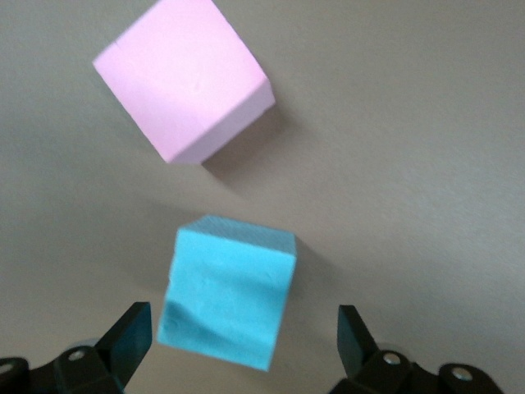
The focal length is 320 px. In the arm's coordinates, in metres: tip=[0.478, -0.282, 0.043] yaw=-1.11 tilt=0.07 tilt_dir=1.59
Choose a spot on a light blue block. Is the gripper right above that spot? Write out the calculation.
Light blue block: at (227, 289)
Going straight down, the gripper lands at: (245, 320)
Error right in the picture ≈ -0.008 m
Error up in the picture ≈ 0.018 m
Picture right, in the arm's axes = (cos(yaw), sin(yaw)) = (cos(-1.11), sin(-1.11)) = (0.445, -0.896)
Picture up, in the arm's axes = (-sin(yaw), cos(yaw)) = (0.896, 0.445)
Move = error right × picture right + error up × picture up = -0.008 × (0.445, -0.896) + 0.018 × (0.896, 0.445) = (0.013, 0.015) m
New position = tip + move = (0.478, -0.282) + (0.013, 0.015) = (0.491, -0.267) m
Distance to move = √(0.013² + 0.015²) = 0.01985 m
Lined up (within 0.02 m)? 0.01985 < 0.02, so yes
